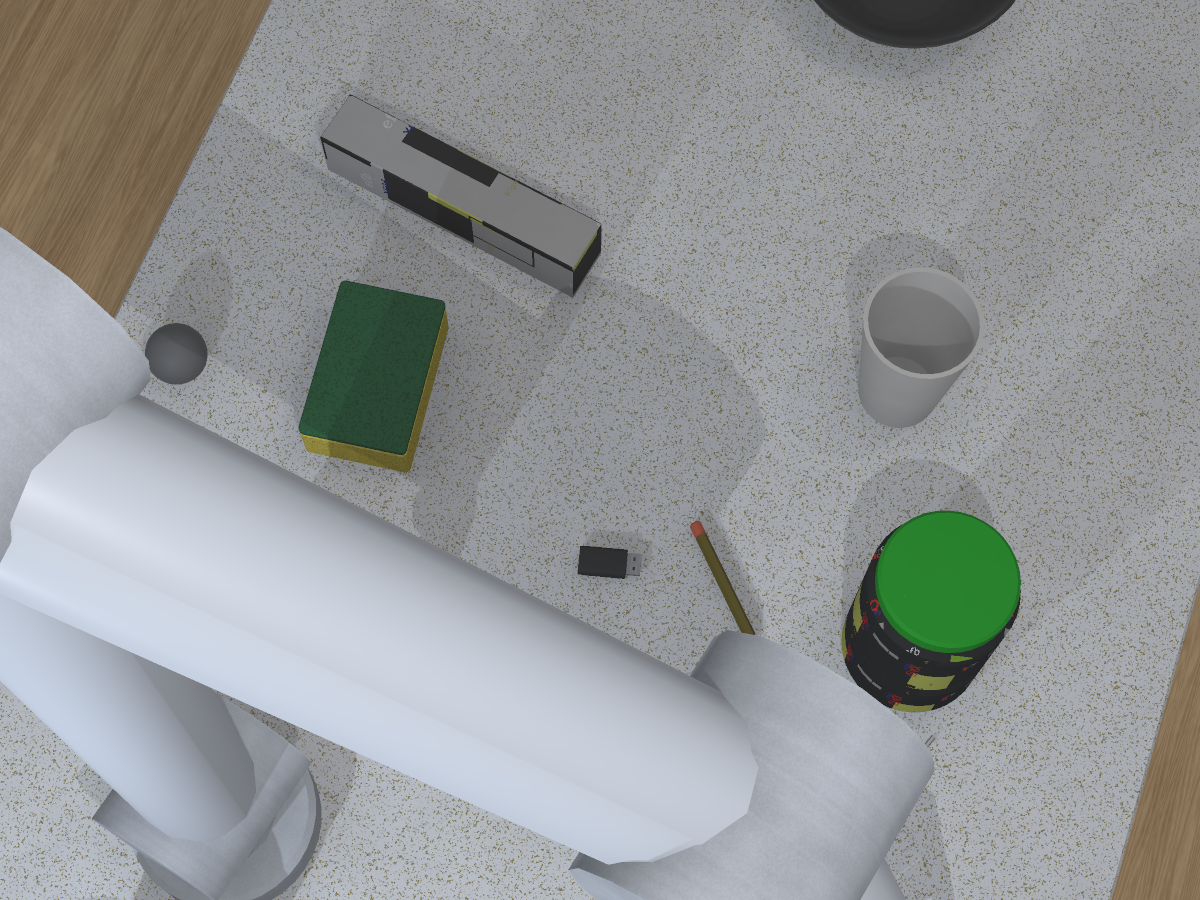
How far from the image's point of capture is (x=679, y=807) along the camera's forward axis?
62.2 cm

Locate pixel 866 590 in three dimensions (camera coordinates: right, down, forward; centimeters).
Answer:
(15.1, 8.0, 116.6)

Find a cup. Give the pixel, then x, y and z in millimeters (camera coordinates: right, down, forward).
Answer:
(916, 340), at (204, -71, 1326)

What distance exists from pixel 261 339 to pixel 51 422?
84.4 cm

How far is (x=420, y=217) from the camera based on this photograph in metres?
1.385

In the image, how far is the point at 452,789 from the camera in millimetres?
607

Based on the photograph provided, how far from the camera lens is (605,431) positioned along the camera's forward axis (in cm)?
133.4

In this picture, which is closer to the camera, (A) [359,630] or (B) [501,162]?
(A) [359,630]

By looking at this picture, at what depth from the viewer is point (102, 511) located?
53.0cm

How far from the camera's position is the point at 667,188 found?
54.94 inches

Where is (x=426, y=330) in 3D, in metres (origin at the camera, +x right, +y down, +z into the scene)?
(-0.111, -0.077, 1.315)

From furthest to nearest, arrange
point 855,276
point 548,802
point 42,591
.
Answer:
point 855,276 > point 548,802 > point 42,591

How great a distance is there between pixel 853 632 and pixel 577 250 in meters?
0.307

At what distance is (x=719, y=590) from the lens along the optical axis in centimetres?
129.8

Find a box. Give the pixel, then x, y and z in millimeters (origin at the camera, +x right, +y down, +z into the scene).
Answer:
(462, 195), at (-90, -166, 1341)

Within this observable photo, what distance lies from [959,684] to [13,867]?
0.577 m

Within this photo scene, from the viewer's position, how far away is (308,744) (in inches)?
49.71

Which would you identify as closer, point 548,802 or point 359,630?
point 359,630

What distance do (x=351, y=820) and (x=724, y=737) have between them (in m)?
0.656
